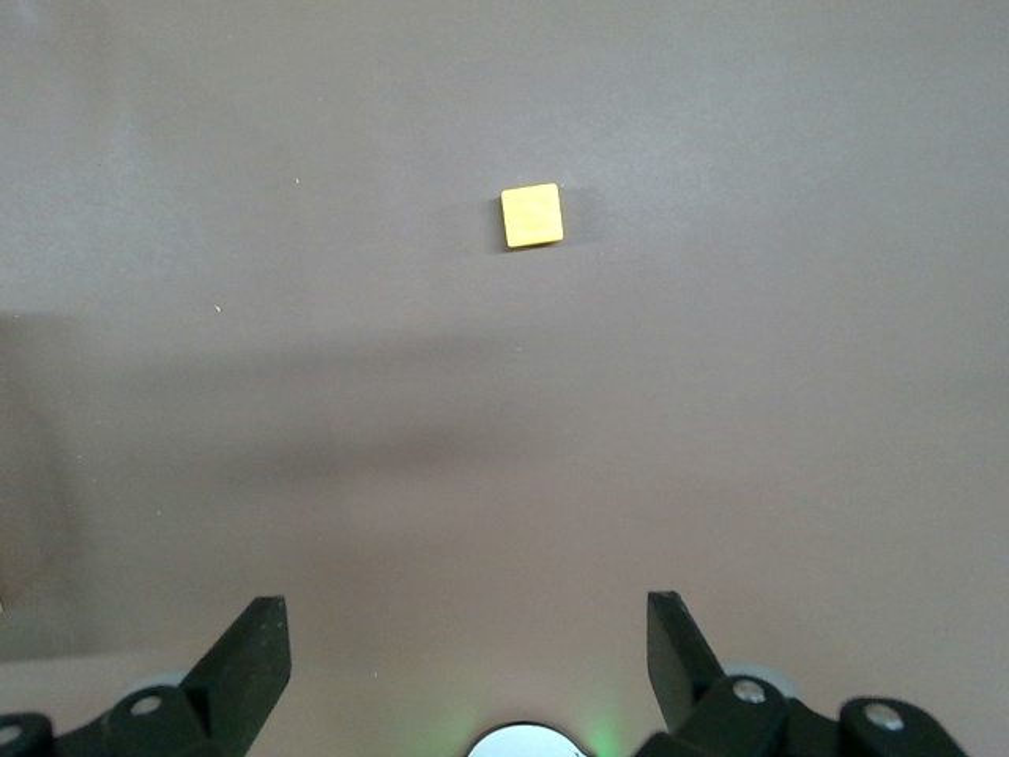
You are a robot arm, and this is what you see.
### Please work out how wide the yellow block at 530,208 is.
5.0 cm

